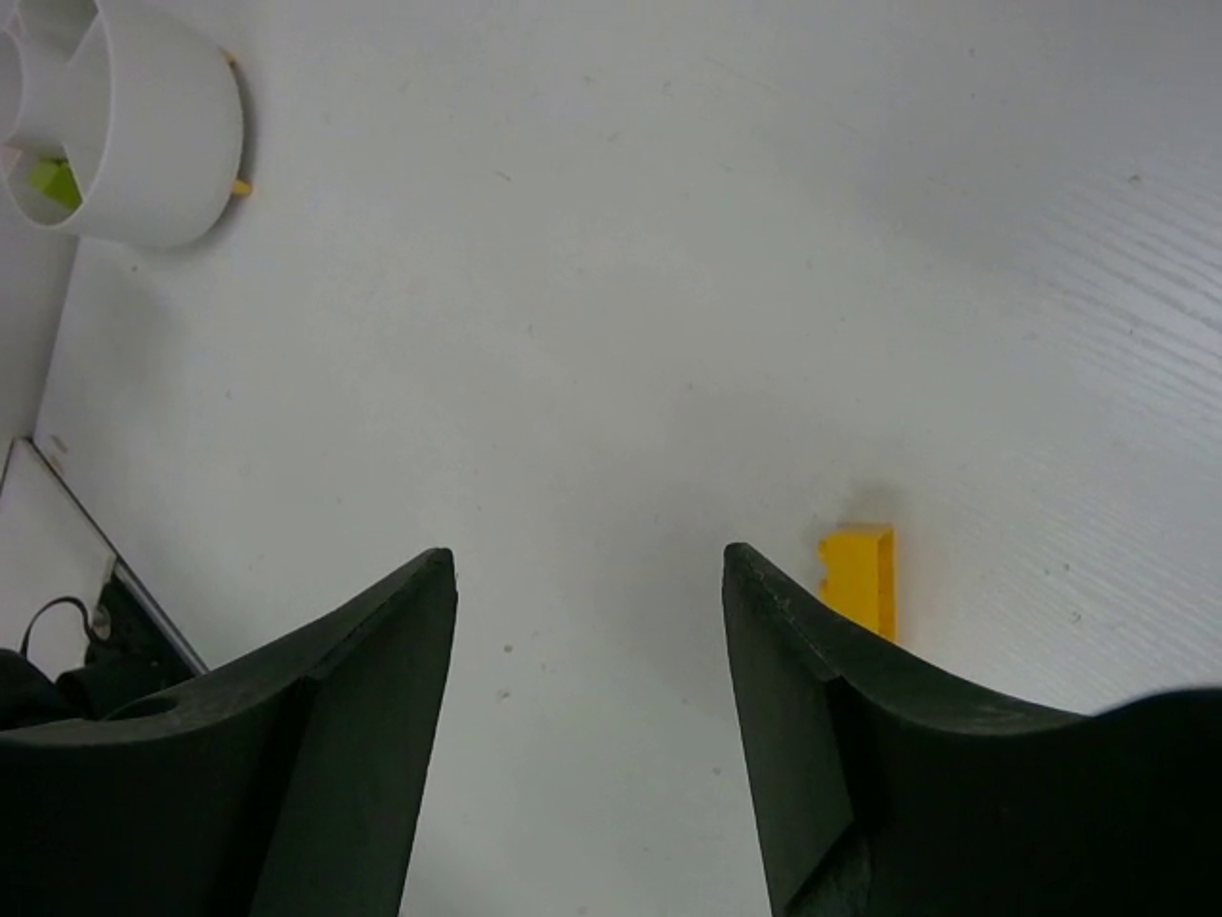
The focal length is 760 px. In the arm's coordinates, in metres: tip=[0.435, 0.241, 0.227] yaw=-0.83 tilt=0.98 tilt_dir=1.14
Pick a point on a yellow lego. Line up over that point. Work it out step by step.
Yellow lego: at (860, 553)
Spot straight below the gripper: (834, 505)
Gap right in the image ≈ 0.016 m
Gap up in the image ≈ -0.016 m
Image right, in the arm's axes = (cos(yaw), sin(yaw)) = (cos(-0.83), sin(-0.83)) = (0.675, -0.738)
Image up, in the arm's axes = (-sin(yaw), cos(yaw)) = (0.738, 0.675)
Move = gap right * image right + gap up * image up = 0.016 * (0.675, -0.738) + (-0.016) * (0.738, 0.675) = (-0.001, -0.023) m
Goal = tip + move = (0.435, 0.241) + (-0.001, -0.023) = (0.434, 0.218) m
Length of the move = sqrt((-0.001)^2 + (-0.023)^2) = 0.023 m
Lined up to begin with (within 0.02 m)? 0.023 >= 0.02, so no
